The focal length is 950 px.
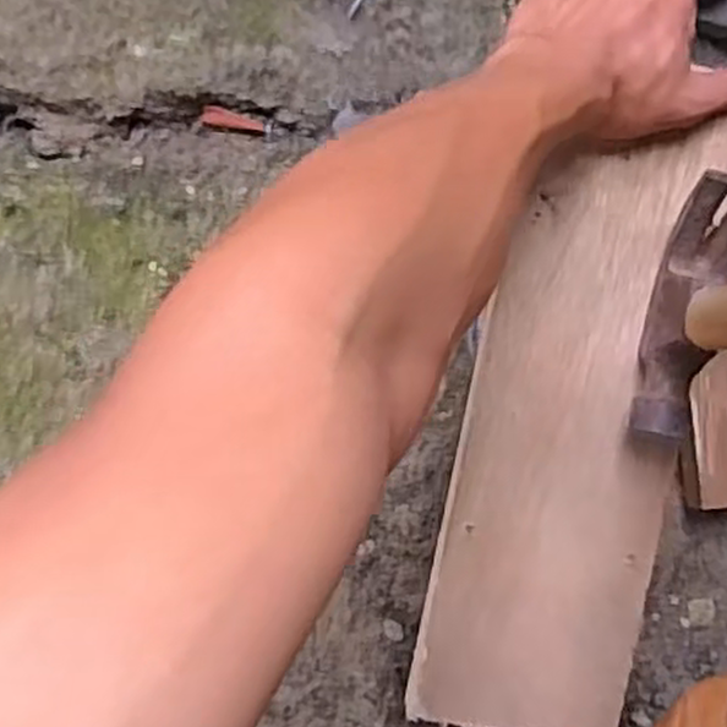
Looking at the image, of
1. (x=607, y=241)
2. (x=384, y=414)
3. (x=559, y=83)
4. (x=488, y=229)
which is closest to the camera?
(x=384, y=414)

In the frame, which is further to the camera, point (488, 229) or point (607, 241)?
point (607, 241)

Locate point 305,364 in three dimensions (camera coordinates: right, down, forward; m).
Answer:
(-0.012, 0.000, 0.217)

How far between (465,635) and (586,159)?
251 millimetres

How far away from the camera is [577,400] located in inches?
18.88

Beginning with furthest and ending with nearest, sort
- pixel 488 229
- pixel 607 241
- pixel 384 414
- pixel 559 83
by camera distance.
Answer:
pixel 607 241, pixel 559 83, pixel 488 229, pixel 384 414

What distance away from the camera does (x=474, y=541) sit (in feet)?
1.583

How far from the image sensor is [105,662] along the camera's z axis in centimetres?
16.8

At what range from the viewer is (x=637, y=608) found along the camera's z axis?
1.590ft

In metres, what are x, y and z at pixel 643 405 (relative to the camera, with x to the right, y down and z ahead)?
(0.137, 0.020, 0.452)

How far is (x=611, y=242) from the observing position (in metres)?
0.475

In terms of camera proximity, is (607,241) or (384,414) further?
(607,241)

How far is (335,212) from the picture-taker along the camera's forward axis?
0.803 feet

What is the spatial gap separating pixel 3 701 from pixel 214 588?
0.040 metres

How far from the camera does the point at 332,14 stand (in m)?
0.637

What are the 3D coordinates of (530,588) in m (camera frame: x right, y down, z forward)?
(0.087, 0.115, 0.484)

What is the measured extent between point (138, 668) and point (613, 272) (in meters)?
0.364

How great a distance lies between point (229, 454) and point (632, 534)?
336 millimetres

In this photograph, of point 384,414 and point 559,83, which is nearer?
point 384,414

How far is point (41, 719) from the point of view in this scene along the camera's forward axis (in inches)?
6.32

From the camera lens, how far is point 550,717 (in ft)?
1.613

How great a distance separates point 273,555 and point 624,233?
0.336m

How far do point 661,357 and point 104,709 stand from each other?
1.138 ft
